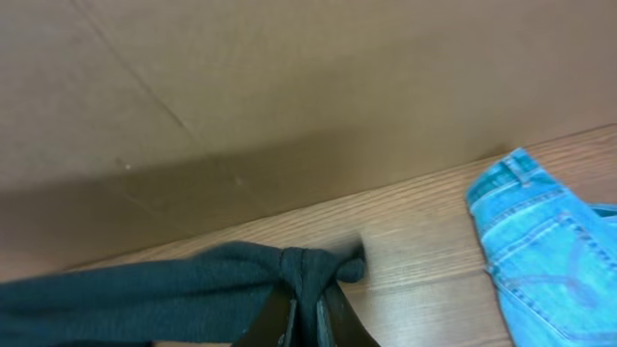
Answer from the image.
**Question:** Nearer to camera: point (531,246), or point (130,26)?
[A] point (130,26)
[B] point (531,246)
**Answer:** [A] point (130,26)

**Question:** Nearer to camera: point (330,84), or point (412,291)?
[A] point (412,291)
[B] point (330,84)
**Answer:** [B] point (330,84)

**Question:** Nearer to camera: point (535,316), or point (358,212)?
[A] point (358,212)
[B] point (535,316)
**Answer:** [B] point (535,316)

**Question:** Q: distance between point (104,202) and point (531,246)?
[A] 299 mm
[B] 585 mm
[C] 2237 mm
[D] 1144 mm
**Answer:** [B] 585 mm

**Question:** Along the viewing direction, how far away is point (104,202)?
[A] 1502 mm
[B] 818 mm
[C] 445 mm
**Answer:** [C] 445 mm

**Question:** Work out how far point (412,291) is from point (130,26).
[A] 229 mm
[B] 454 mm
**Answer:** [B] 454 mm

